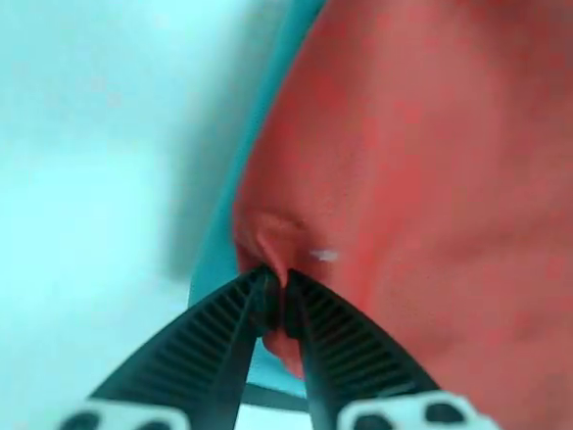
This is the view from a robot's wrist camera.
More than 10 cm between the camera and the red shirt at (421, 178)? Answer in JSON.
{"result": true}
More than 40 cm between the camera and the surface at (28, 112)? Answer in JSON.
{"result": false}
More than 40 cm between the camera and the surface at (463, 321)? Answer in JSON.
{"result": false}
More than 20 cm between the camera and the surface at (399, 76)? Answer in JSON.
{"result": false}
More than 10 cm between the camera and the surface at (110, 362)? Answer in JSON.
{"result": true}
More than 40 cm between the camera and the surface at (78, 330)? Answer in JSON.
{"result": false}
